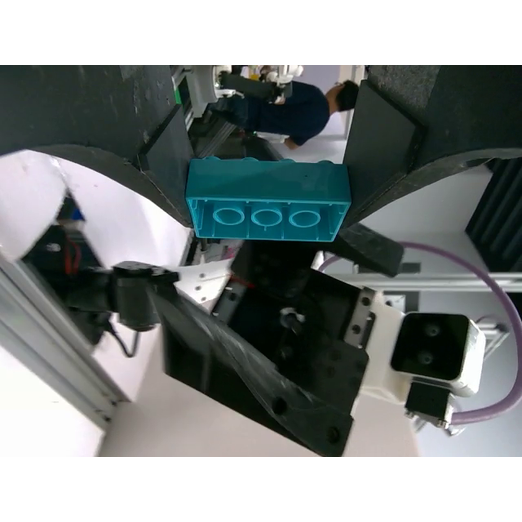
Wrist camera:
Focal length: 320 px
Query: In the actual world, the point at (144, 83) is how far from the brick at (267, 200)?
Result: roughly 2.2 inches
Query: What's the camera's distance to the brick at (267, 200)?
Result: Its depth is about 4.7 inches.
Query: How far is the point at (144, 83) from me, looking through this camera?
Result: It's roughly 3.1 inches from the lens.
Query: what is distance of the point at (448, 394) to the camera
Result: Maybe 7.0 inches.
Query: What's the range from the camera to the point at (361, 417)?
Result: 23.1 inches or so.
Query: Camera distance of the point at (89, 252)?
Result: 19.7 inches or so.
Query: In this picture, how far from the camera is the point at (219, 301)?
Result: Roughly 8.1 inches.
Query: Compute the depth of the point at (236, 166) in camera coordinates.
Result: That's 4.8 inches.
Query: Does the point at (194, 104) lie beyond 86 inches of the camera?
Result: no
